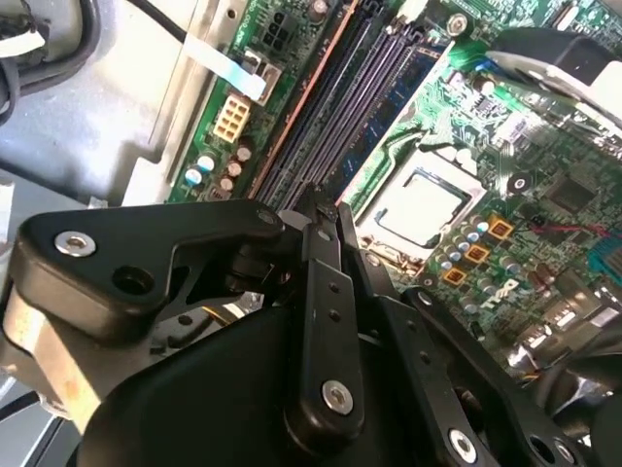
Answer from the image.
Comparing the spot at pixel <506, 414> and the spot at pixel <304, 217>, the more distant object is the spot at pixel <304, 217>.
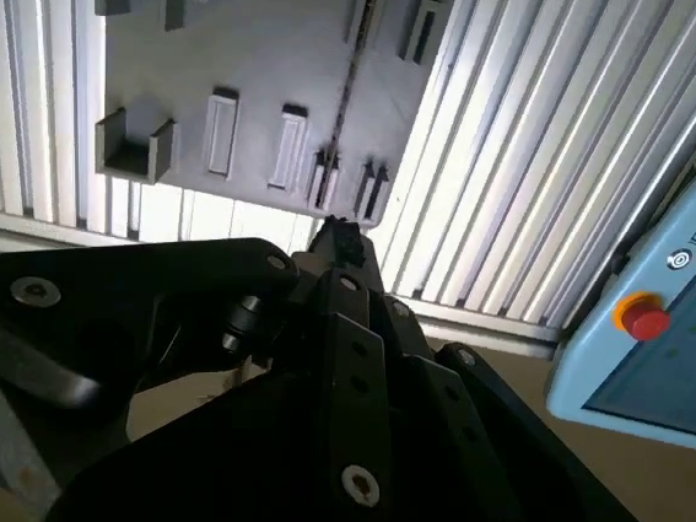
Comparing the spot at pixel <361, 428> and the spot at pixel <375, 215>, the more distant object is the spot at pixel <375, 215>.
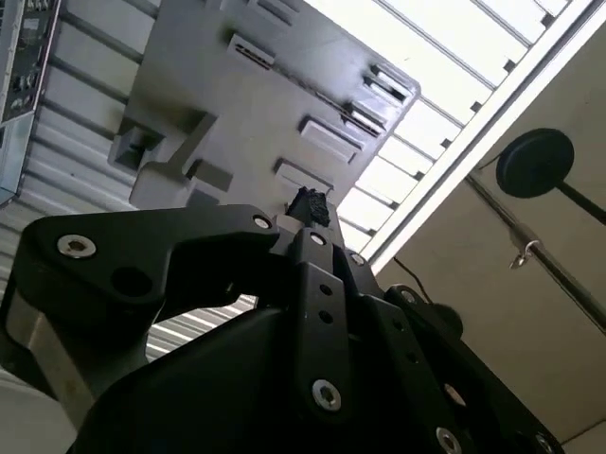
Comparing the spot at pixel <530, 212> and the spot at pixel <552, 407>, the more distant object is the spot at pixel <552, 407>.
